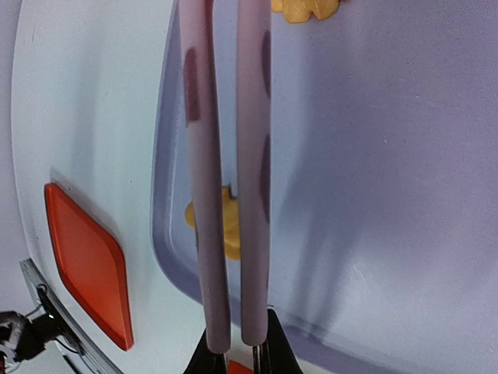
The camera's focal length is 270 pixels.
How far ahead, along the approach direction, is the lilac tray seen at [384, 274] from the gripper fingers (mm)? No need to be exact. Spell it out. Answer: nineteen millimetres
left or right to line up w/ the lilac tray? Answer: right
